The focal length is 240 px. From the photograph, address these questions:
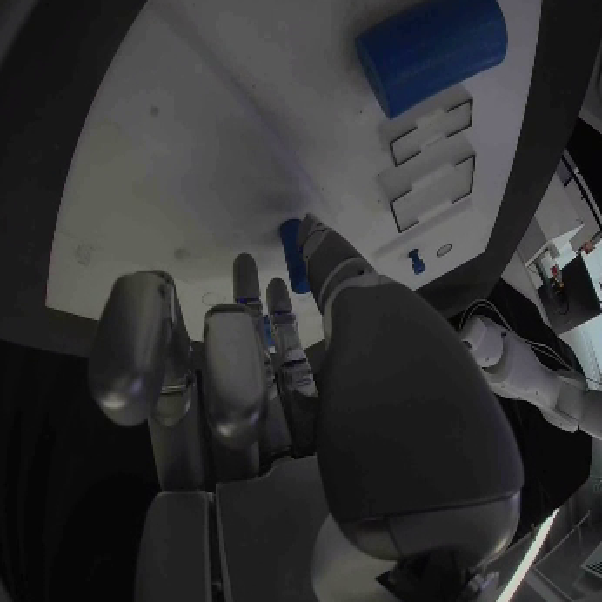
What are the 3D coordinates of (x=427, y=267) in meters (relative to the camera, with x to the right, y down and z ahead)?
(0.162, -0.037, 0.273)

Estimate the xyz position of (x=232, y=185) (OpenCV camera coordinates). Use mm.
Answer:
(-36, -48, 115)

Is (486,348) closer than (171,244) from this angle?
No

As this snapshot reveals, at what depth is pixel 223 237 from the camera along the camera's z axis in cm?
14.2

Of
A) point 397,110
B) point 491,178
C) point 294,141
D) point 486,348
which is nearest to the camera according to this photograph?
point 397,110

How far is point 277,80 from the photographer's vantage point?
0.291ft

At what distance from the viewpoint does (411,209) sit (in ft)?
0.50

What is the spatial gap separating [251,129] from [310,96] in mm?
32

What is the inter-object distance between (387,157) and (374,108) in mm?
35

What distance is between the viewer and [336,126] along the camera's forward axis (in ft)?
0.37

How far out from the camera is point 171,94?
2.82 inches

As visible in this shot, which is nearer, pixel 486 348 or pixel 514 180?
pixel 514 180

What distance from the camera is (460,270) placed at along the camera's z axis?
337 mm

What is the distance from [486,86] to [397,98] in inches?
3.50

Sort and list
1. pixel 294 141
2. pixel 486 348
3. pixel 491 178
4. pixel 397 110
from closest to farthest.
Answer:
pixel 397 110 < pixel 294 141 < pixel 491 178 < pixel 486 348

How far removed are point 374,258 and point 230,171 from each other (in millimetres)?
164

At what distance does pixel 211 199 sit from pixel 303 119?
58mm

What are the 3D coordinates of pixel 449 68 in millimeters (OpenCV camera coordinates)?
(54, -74, 62)

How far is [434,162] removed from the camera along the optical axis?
0.410 feet

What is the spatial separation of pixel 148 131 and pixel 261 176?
0.190 feet

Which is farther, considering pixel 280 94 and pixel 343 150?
pixel 343 150

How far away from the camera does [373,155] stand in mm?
133

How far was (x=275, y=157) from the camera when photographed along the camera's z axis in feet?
0.36
